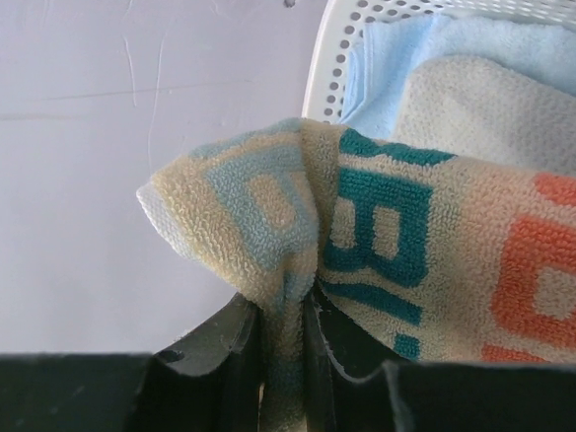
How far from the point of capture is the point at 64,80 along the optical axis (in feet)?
0.994

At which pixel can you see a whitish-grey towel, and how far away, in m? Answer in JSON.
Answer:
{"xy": [481, 106], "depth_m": 0.210}

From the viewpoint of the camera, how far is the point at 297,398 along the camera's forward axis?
10.8 centimetres

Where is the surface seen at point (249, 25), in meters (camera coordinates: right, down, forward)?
(-0.032, -0.155, 0.318)

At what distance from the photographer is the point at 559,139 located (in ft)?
0.587

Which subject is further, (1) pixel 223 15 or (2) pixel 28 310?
(2) pixel 28 310

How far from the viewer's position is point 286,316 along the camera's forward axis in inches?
4.30

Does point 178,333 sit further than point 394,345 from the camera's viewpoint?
Yes

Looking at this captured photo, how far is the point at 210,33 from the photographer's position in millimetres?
314

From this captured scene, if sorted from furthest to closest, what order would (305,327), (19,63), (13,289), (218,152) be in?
(13,289), (19,63), (218,152), (305,327)

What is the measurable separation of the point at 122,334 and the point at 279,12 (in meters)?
0.387

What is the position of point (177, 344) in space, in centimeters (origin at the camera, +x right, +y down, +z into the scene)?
(-2.3, 2.7, 8.1)

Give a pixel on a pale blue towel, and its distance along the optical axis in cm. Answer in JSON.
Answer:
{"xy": [531, 56], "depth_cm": 20.7}

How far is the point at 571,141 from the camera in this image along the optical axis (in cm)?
17.6

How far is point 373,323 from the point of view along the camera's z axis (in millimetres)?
138

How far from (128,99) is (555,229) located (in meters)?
0.317

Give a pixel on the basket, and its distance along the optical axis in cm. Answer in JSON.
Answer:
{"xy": [412, 7], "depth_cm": 27.5}

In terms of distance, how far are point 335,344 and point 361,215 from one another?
0.058 metres

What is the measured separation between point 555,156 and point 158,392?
20.5 centimetres

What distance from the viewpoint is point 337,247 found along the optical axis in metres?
0.134
